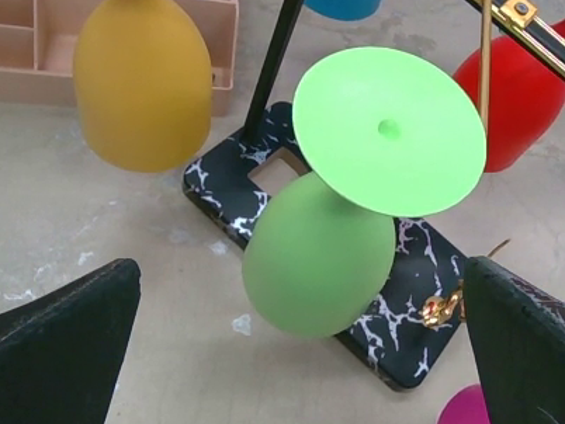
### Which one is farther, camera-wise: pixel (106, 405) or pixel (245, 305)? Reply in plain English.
Depth comparison of pixel (106, 405) and pixel (245, 305): the farther is pixel (245, 305).

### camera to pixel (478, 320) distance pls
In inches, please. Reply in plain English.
Relative to the camera, pixel (478, 320) sits at a depth of 5.2 in.

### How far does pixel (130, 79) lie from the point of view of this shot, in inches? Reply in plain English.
Pixel (130, 79) is at a depth of 11.0 in.

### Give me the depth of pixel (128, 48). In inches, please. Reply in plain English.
In camera coordinates, pixel (128, 48) has a depth of 10.7 in.

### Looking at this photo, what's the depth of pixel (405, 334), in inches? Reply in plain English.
Looking through the camera, pixel (405, 334) is about 17.7 in away.

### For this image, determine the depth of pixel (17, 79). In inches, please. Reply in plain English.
Along the camera's viewing axis, pixel (17, 79) is 18.1 in out.

